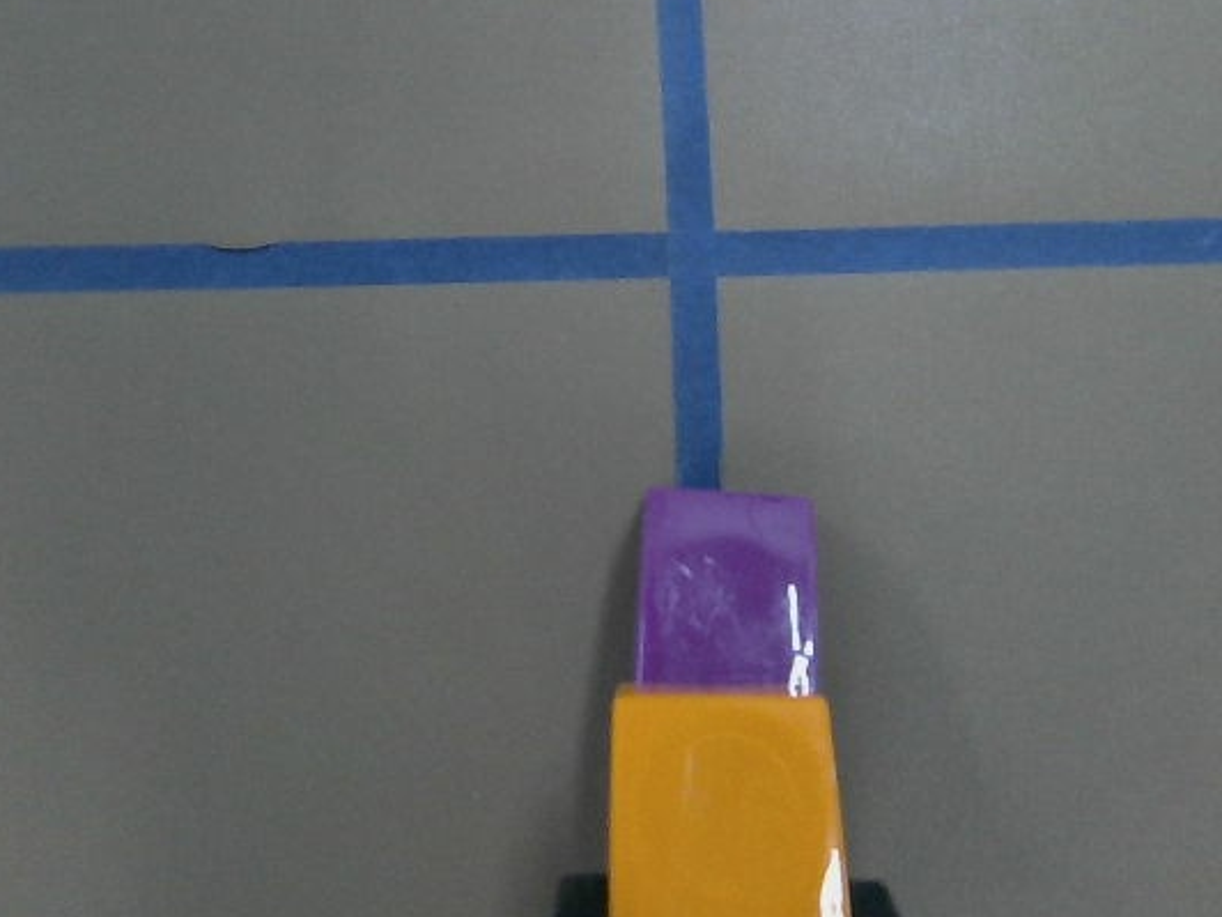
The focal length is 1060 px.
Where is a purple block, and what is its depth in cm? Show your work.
Position in the image: (726, 587)
Edge pixels: (639, 587), (815, 595)
Span in the image = √((815 − 639)² + (595 − 587)²) = 176 px
Actual span ≈ 3.0 cm
Depth = focal length × actual span / span in the image = 1060 × 3.0 / 176 = 18.1 cm
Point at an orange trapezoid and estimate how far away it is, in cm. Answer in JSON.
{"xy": [726, 796], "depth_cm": 14.8}
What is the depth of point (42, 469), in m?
0.21
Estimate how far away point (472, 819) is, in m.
0.20
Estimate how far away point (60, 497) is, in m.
0.21
